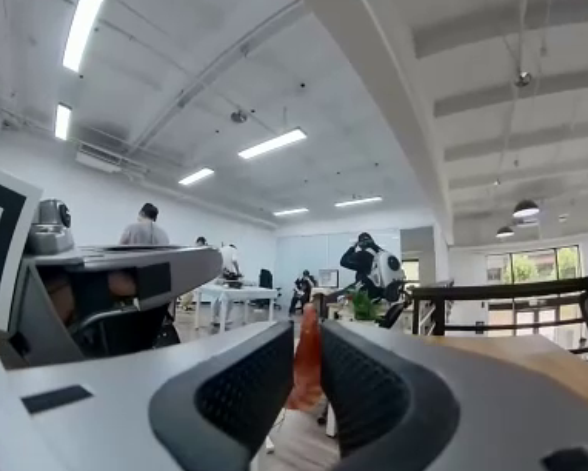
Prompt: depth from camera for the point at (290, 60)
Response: About 251.0 centimeters

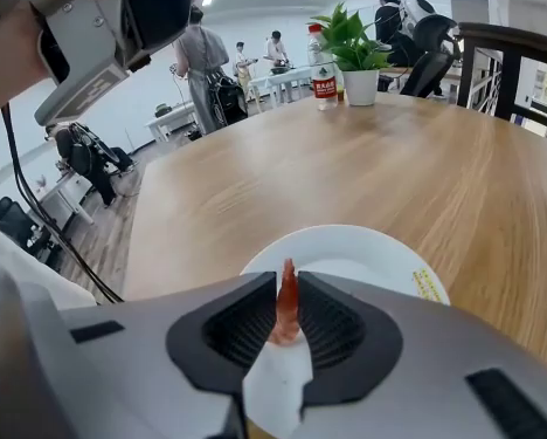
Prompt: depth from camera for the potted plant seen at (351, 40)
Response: About 28.3 centimeters

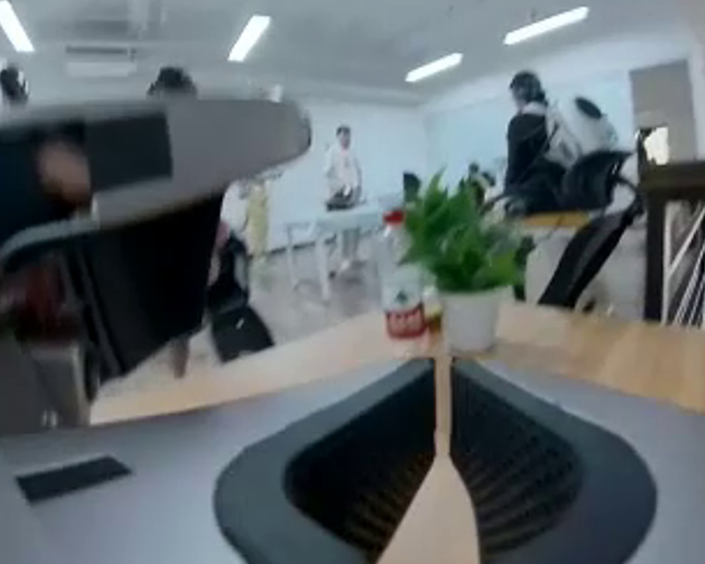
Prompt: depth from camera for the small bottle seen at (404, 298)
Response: About 53.0 centimeters

